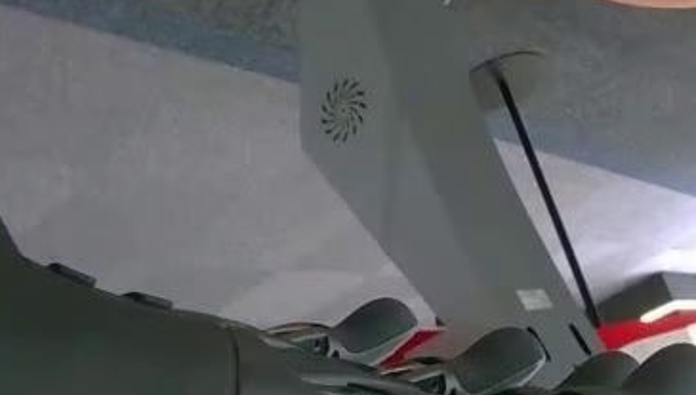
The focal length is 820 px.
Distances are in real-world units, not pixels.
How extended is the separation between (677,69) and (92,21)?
1.756 m

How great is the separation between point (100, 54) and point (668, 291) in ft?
13.605

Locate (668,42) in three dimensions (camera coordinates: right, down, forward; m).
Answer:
(0.957, -0.462, 2.332)

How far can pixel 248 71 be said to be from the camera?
1955 millimetres

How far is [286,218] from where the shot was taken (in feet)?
9.146

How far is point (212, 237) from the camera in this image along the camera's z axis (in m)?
2.773

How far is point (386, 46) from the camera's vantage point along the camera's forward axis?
3.696 ft

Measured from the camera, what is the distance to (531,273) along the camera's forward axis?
1048 mm

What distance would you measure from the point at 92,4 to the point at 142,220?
3.272 feet

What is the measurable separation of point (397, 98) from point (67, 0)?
31.45 inches

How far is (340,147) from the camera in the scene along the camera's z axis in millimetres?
1172

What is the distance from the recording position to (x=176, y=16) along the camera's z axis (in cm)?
171.5

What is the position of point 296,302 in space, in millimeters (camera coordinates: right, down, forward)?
(-203, 448, 3624)

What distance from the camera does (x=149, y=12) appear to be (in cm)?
168.2

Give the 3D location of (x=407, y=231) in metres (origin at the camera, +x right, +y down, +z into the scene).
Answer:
(0.080, 0.044, 1.072)

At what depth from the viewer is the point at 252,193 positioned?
2540 millimetres
